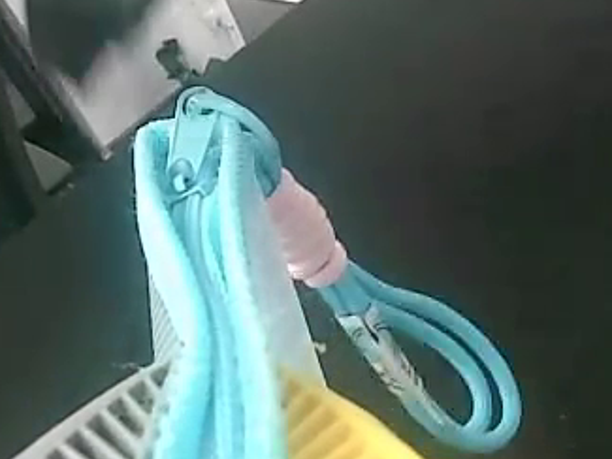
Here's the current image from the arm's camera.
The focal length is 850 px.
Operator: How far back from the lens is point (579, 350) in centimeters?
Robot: 32.3
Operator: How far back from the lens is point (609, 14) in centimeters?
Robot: 43.1
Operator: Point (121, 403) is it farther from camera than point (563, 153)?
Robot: no
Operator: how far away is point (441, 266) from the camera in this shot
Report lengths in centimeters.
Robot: 37.0
